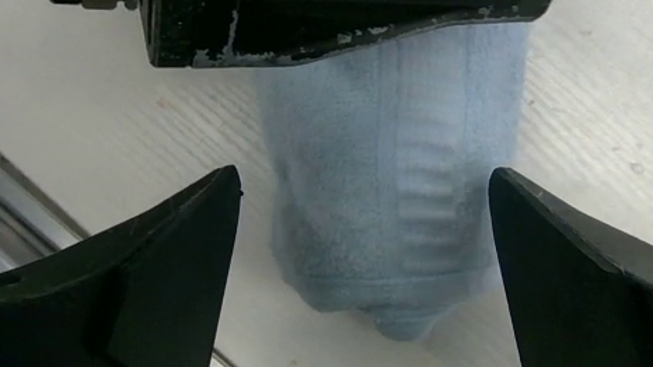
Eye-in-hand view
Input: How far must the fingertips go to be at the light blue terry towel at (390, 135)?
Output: 1.5 centimeters
